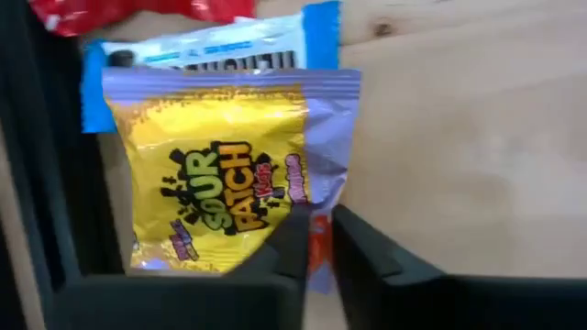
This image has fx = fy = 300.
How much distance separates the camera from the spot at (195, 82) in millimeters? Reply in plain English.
The photo places the spot at (195, 82) at a depth of 88 mm.
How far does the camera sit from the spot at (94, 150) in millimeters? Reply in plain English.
The spot at (94, 150) is at a depth of 112 mm.
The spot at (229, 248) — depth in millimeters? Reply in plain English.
From where the picture was taken, the spot at (229, 248) is about 98 mm away.
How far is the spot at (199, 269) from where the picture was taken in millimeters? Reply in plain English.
The spot at (199, 269) is at a depth of 100 mm.
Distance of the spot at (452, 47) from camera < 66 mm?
no
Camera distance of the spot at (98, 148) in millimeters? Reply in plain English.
The z-distance from the camera to the spot at (98, 148) is 113 mm.
